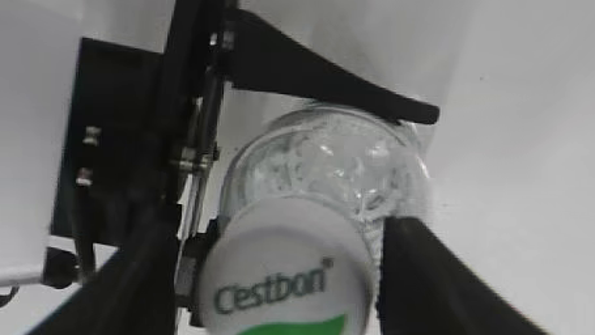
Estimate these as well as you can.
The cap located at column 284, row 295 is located 13 mm from the end effector's fingertips.
